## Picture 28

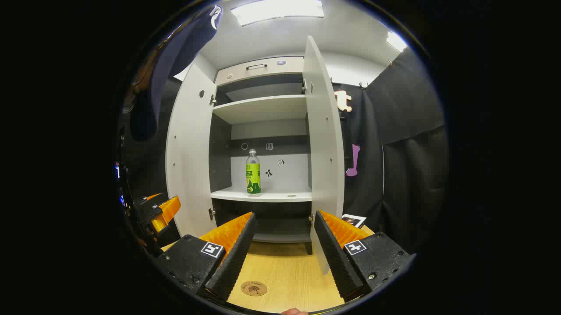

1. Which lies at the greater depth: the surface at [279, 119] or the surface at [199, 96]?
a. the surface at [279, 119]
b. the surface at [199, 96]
a
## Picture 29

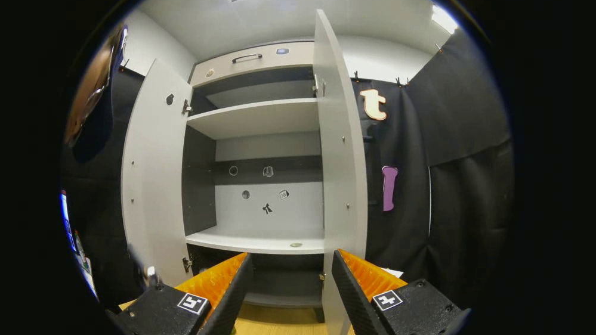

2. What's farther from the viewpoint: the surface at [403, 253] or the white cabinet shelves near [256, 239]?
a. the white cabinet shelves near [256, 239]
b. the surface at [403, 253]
b
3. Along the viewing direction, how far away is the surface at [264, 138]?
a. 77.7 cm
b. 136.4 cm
a
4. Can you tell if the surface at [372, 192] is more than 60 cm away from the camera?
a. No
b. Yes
b
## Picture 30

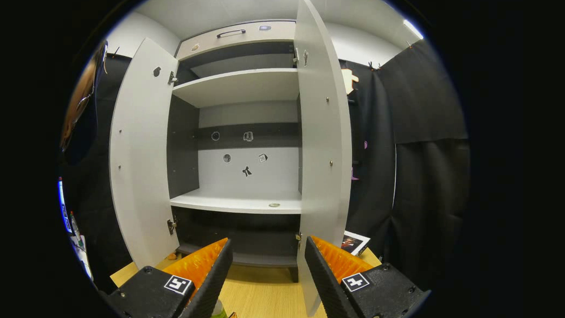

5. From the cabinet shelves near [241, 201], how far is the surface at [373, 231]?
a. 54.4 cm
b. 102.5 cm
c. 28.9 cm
b
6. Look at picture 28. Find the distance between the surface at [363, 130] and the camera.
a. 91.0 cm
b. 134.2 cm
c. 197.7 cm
a
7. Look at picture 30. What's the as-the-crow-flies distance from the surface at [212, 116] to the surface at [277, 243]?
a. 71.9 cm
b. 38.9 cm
a
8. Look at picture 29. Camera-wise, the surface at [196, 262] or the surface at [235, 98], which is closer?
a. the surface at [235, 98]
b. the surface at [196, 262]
b
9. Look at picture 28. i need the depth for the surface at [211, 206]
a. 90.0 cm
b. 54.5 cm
b
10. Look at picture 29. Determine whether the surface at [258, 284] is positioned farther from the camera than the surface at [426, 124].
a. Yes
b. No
b
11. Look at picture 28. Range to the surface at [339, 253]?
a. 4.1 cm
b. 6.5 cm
b
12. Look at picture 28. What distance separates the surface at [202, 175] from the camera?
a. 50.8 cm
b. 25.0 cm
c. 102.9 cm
a
